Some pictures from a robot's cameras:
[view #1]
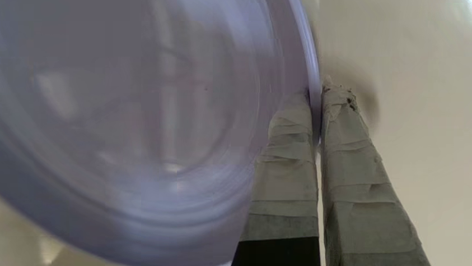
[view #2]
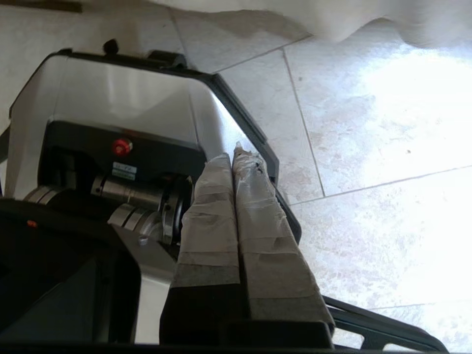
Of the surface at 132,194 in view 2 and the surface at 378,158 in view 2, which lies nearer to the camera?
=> surface at 132,194 in view 2
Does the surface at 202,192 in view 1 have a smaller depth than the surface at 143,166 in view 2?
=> yes
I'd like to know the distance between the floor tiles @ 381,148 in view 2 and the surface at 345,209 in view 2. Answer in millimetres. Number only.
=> 152
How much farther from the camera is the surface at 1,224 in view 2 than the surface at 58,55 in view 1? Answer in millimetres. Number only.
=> 89
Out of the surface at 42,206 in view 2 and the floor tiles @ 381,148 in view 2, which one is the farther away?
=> floor tiles @ 381,148 in view 2
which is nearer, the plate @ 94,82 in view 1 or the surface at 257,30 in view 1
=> surface at 257,30 in view 1
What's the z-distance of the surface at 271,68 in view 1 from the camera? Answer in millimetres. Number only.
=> 164
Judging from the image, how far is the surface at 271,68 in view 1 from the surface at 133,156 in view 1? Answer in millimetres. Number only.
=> 99
